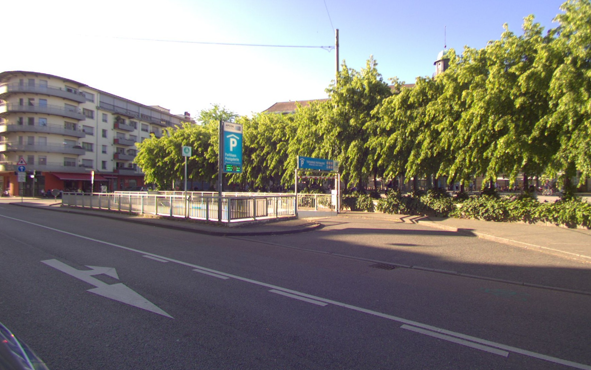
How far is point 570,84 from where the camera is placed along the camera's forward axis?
414 inches

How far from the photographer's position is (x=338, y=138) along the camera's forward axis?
62.2 ft

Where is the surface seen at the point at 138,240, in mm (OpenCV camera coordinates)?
(-4662, 1601, 9981)

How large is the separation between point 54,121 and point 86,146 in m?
7.01

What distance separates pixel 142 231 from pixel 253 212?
4.17 meters

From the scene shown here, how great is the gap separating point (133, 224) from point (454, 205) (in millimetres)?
14370

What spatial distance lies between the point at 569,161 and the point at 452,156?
13.7 ft

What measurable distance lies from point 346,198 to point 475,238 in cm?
1078

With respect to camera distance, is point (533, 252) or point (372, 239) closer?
point (533, 252)

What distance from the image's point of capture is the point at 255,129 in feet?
95.7

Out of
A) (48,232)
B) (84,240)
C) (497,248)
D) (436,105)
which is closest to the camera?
(497,248)

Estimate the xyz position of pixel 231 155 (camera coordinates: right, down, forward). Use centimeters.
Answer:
(-258, -116, 1361)

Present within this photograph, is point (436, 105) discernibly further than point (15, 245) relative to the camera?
Yes

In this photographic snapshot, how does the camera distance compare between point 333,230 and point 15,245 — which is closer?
point 15,245

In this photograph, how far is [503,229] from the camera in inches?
450

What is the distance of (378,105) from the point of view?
58.4 ft

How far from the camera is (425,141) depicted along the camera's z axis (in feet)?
48.4

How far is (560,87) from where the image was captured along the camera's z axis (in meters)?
10.6

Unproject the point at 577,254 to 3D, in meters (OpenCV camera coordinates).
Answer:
(6.25, 1.49, 7.65)

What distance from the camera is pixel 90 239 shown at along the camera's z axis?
32.9ft

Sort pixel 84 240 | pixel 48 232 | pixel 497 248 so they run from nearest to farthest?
pixel 497 248 < pixel 84 240 < pixel 48 232

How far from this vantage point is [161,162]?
3314cm

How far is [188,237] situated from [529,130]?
12415 millimetres
